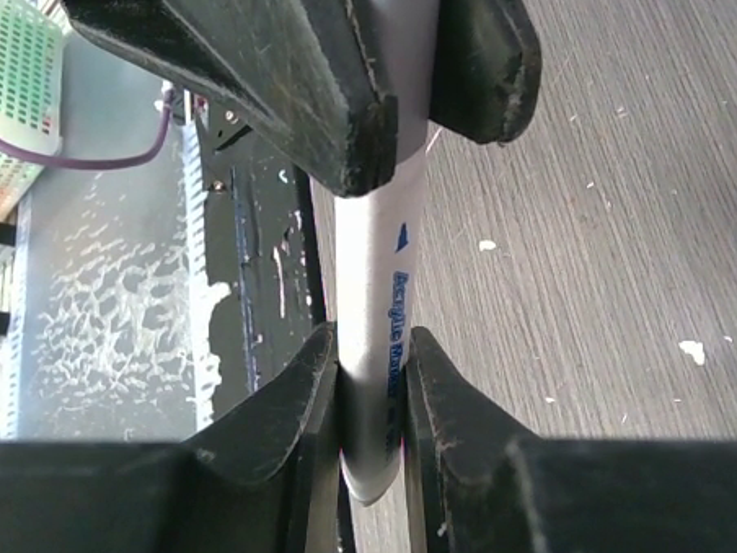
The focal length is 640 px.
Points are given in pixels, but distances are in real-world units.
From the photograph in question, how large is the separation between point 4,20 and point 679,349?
792 mm

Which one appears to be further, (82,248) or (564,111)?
(82,248)

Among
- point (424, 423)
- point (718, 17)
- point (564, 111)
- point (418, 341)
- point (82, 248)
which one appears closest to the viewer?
point (424, 423)

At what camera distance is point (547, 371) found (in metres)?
0.277

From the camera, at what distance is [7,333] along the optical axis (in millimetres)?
755

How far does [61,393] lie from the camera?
620 mm

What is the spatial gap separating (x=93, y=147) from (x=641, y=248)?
0.596 m

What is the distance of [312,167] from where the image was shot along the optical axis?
80mm

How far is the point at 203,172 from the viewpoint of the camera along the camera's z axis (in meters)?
0.505

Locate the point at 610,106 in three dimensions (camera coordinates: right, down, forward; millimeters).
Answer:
(107, -75, 277)

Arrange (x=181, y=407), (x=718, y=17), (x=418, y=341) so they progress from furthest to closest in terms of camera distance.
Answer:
(x=181, y=407) → (x=718, y=17) → (x=418, y=341)

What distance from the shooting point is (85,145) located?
69.8 cm

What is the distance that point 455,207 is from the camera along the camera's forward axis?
327mm

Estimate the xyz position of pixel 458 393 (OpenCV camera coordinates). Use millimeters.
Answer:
(14, 18, 99)

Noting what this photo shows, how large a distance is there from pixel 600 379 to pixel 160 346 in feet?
1.164

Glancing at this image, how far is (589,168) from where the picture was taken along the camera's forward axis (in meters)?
0.279

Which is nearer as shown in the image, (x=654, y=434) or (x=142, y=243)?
(x=654, y=434)

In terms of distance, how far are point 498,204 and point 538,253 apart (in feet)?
0.114

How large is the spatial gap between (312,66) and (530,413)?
0.773 ft

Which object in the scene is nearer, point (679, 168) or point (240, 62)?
point (240, 62)

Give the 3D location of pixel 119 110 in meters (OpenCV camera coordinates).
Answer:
(-0.252, -0.169, 0.650)

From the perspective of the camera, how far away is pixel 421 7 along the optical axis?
0.233ft

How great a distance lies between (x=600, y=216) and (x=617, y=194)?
1.1 centimetres
